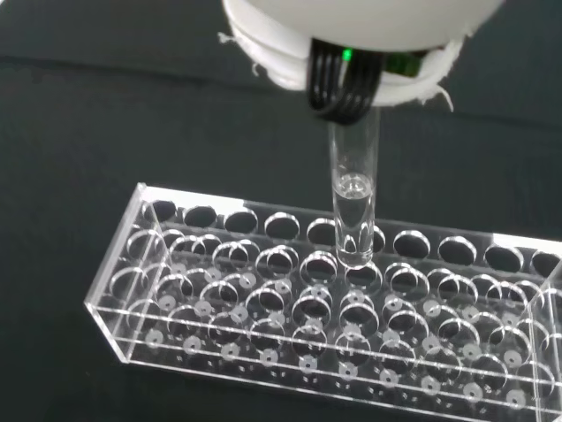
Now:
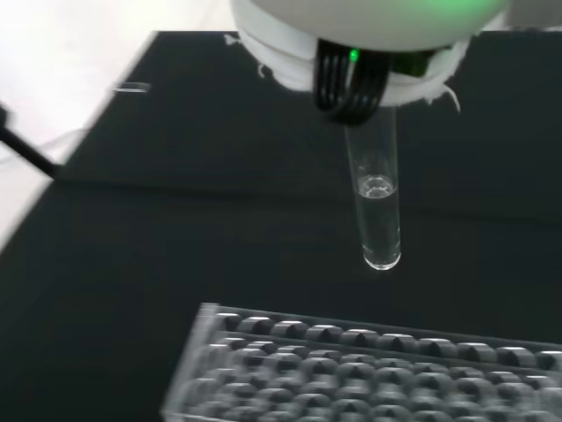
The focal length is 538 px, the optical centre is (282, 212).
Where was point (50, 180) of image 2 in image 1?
out of view
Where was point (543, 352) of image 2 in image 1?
[537, 254]
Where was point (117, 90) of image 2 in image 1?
out of view
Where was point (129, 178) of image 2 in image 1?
[59, 47]
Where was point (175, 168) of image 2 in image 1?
[115, 39]
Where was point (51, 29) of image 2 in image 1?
out of view
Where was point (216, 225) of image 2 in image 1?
[161, 104]
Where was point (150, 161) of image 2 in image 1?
[86, 29]
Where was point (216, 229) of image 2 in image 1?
[161, 109]
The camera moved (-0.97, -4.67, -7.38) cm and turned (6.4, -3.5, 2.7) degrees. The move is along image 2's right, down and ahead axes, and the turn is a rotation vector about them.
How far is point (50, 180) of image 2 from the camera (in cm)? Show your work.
Match in image 1: out of view, so can't triangulate
Depth ≈ 60.0 cm
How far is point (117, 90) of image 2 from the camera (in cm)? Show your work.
Match in image 1: out of view, so can't triangulate
Depth ≈ 71.4 cm
